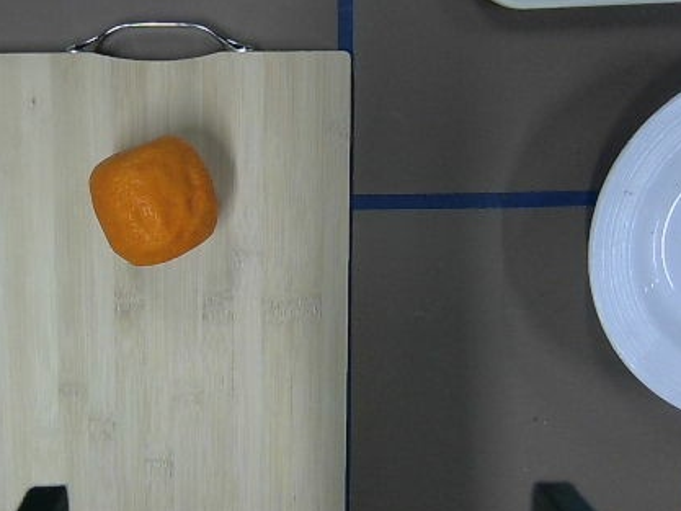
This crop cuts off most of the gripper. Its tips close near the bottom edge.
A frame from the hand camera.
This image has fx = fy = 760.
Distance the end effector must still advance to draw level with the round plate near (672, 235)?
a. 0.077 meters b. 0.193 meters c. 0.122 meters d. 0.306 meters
d

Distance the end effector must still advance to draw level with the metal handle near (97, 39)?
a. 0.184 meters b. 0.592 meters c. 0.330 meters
c

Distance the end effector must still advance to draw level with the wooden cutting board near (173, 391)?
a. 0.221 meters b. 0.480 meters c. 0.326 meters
c

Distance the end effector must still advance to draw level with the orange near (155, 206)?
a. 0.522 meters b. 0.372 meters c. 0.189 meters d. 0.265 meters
d

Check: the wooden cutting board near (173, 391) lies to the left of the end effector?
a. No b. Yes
b

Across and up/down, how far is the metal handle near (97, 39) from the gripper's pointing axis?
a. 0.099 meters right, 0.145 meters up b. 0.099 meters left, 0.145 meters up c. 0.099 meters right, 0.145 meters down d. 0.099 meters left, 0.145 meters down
b

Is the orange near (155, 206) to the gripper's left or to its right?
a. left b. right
a

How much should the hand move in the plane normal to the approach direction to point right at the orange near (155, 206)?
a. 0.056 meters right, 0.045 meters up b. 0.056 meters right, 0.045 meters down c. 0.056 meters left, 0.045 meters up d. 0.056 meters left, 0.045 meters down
c

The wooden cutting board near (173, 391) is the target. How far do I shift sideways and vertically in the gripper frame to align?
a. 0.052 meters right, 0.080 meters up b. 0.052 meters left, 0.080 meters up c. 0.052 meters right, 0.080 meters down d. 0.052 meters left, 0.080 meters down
d

